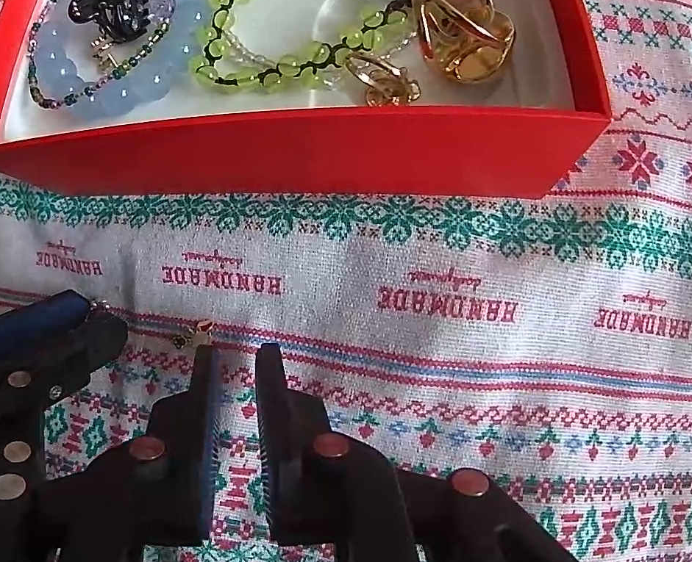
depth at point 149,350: 146 millimetres.
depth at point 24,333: 121 millimetres.
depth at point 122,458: 72 millimetres.
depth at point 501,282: 126 millimetres.
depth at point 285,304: 141 millimetres.
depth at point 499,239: 130 millimetres.
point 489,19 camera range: 92 millimetres.
